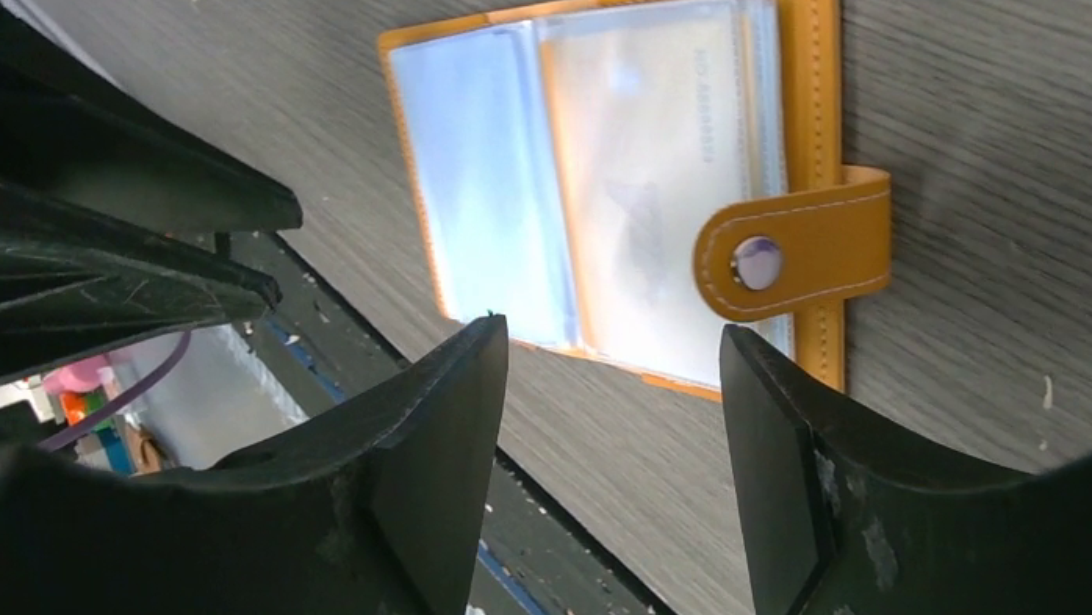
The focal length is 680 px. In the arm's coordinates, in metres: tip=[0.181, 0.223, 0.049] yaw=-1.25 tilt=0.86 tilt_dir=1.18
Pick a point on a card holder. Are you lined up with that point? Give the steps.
Card holder: pixel (822, 219)
Spot straight below the gripper: (680, 299)
Offset right in the image ≈ 0.041 m
Offset up in the image ≈ 0.033 m
Image right, in the arm's axes = (cos(yaw), sin(yaw)) = (cos(-1.25), sin(-1.25)) = (0.315, -0.949)
Image up, in the arm's axes = (-sin(yaw), cos(yaw)) = (0.949, 0.315)
Move = offset right · image right + offset up · image up = 0.041 · (0.315, -0.949) + 0.033 · (0.949, 0.315) = (0.044, -0.029) m
New position = tip + move = (0.181, 0.223) + (0.044, -0.029) = (0.225, 0.194) m
Length of the move = √(0.044² + (-0.029)²) = 0.053 m
Lined up (within 0.02 m)? 0.053 ≥ 0.02, so no
